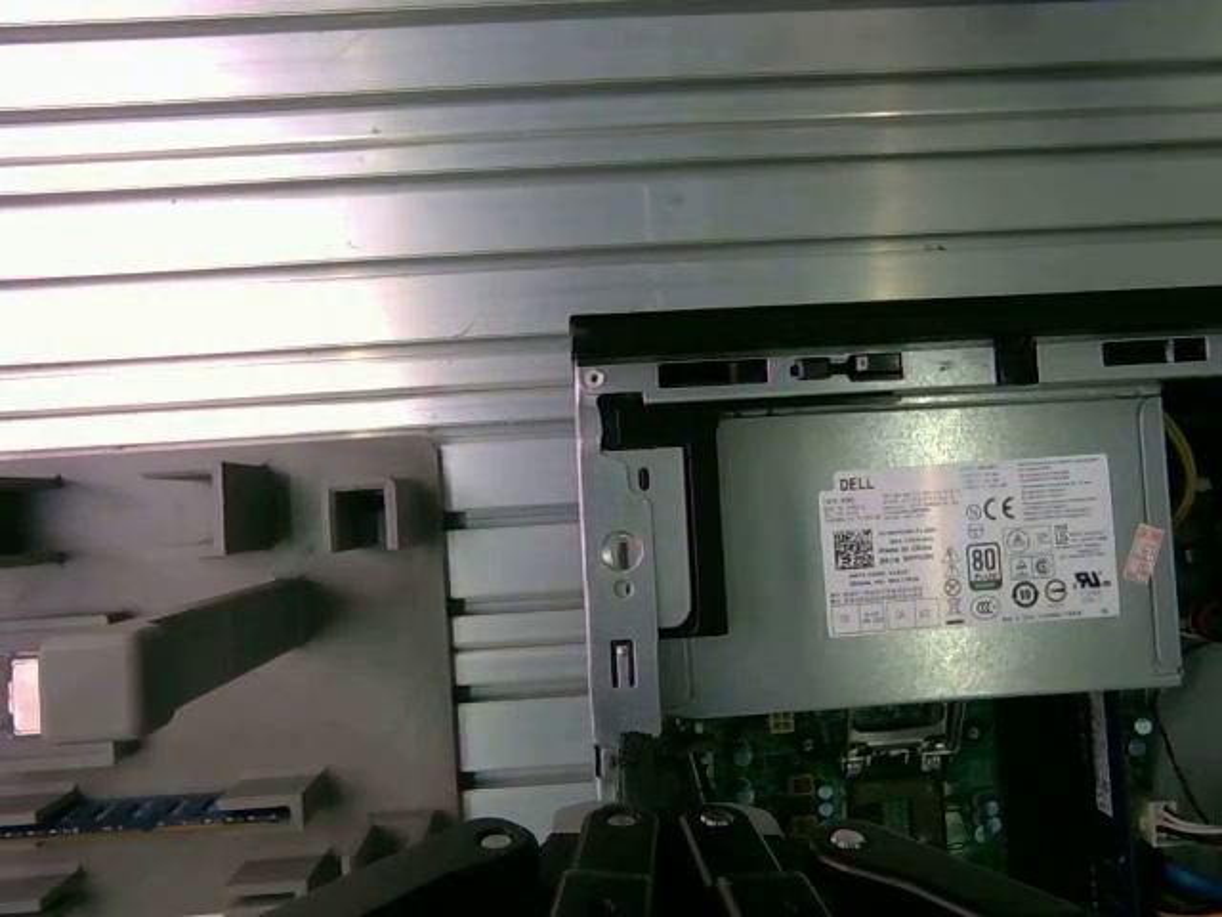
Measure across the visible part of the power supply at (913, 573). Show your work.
Real size ≈ 7.6 cm
Edges: (902, 407), (923, 700)
Size in the image = √((923 − 902)² + (700 − 407)²) = 294 px
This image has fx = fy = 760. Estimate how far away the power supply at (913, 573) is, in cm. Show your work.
Depth = focal length × real size / size in the image = 760 × 7.6 / 294 = 19.6 cm
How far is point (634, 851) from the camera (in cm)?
9.8
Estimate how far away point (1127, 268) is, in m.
0.36
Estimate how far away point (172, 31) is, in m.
0.35
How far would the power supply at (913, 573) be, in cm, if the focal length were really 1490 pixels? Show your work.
Depth = focal length × real size / size in the image = 1490 × 7.6 / 294 = 38.5 cm
